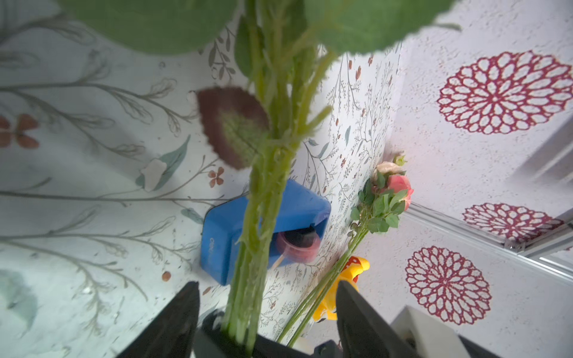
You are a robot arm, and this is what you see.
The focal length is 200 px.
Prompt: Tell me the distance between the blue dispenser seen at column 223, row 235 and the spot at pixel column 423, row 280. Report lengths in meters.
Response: Around 0.79 m.

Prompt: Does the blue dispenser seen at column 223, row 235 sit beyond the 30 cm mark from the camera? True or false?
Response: False.

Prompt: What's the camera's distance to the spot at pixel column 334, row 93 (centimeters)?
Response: Around 22 cm.

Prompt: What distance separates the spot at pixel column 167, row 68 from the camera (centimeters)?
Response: Around 9 cm.

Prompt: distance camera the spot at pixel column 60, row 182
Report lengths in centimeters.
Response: Around 7 cm.

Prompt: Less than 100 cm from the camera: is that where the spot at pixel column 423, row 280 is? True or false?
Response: True.

